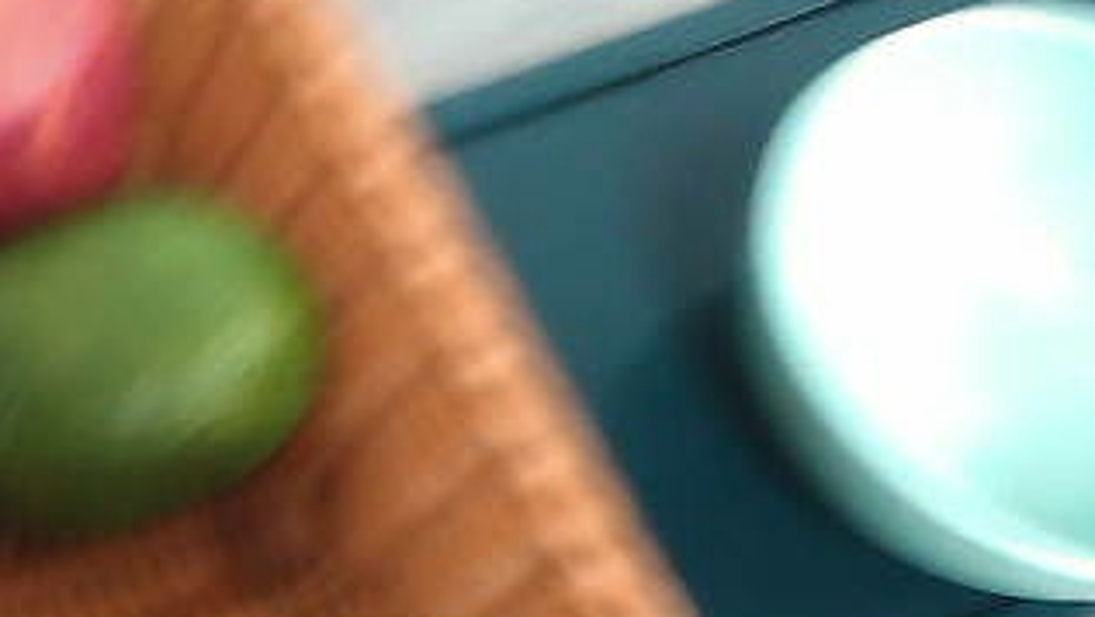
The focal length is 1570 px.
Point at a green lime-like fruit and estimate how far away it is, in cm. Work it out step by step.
Pixel: (123, 362)
Edges: (27, 236), (144, 518)
Span in pixels = sqrt((144 - 27)**2 + (518 - 236)**2) = 305 px
Physical span ~ 5.2 cm
Distance = focal length * physical span / span in pixels = 1570 * 5.2 / 305 = 26.8 cm
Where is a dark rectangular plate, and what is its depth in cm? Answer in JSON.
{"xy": [608, 157], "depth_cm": 35.6}
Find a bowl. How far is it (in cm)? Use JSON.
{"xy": [1082, 303], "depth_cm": 34.9}
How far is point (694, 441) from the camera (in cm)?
33.4
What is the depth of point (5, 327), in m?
0.260
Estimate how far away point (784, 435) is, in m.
0.338
